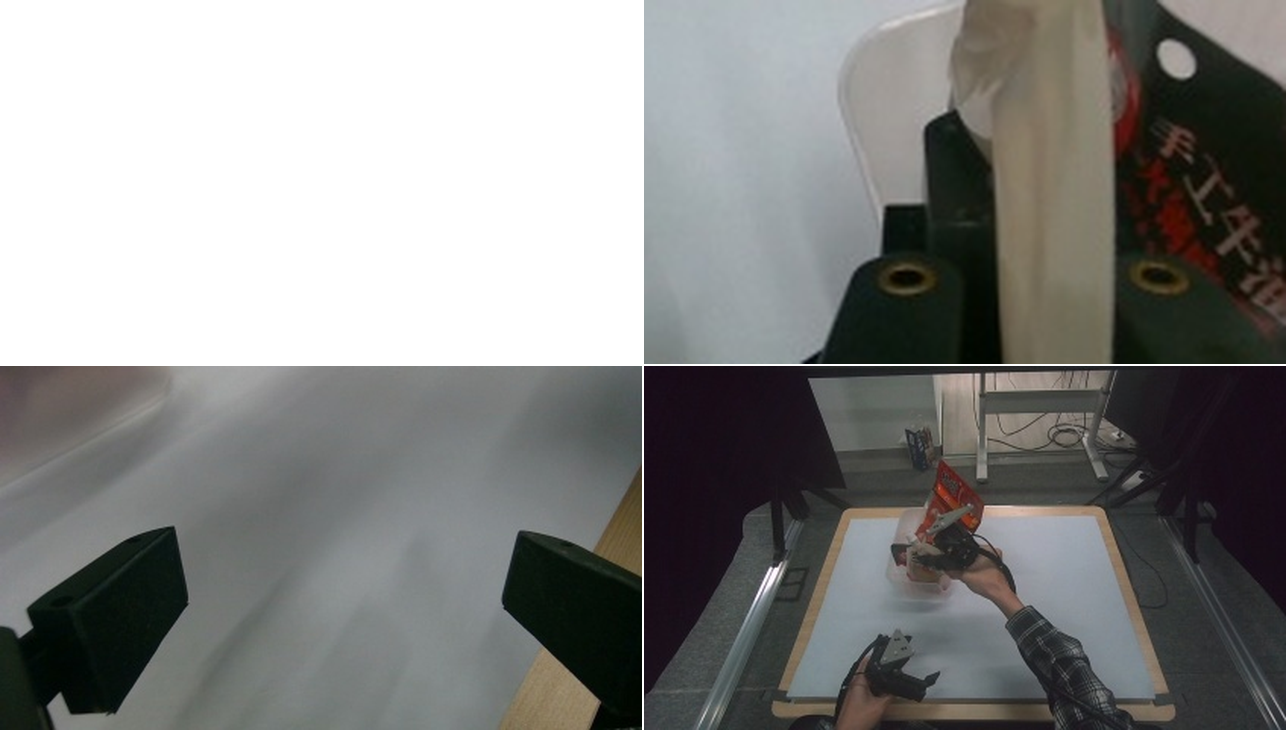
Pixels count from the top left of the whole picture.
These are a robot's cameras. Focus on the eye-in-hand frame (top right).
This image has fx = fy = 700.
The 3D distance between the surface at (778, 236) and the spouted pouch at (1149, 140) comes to 6.5 inches.
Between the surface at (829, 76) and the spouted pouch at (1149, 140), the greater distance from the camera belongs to the surface at (829, 76).
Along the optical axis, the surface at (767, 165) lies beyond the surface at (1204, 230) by 5.7 inches.
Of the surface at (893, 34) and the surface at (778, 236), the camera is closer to the surface at (893, 34).
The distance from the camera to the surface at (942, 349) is 2.5 inches.
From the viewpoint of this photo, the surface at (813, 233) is 10.6 inches away.
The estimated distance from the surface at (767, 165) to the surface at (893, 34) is 4.3 inches.
